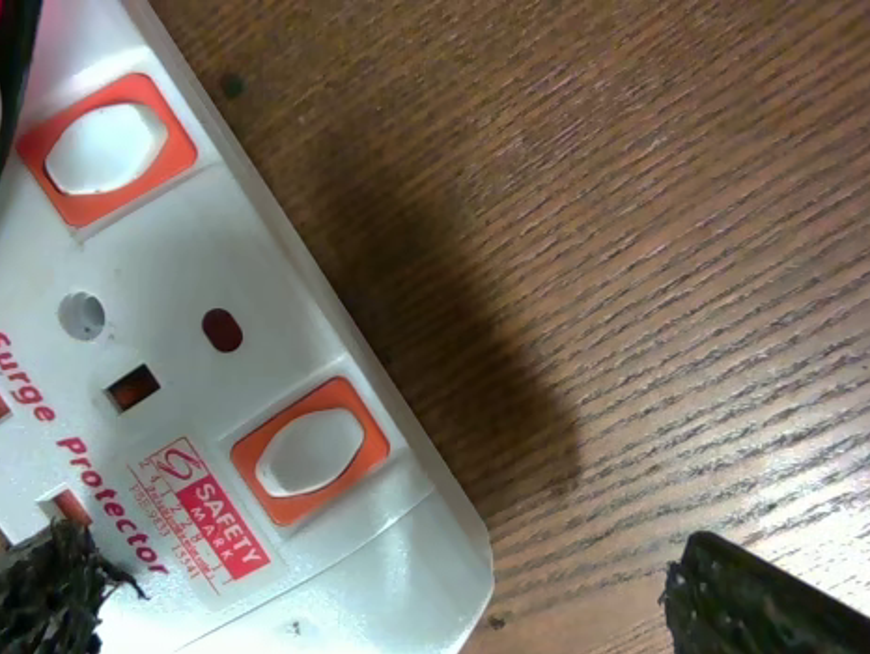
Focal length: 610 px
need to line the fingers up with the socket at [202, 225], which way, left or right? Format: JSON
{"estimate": "left"}
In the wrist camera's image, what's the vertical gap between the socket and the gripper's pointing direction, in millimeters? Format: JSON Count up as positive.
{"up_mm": 48}
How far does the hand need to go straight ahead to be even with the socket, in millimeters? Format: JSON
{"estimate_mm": 20}
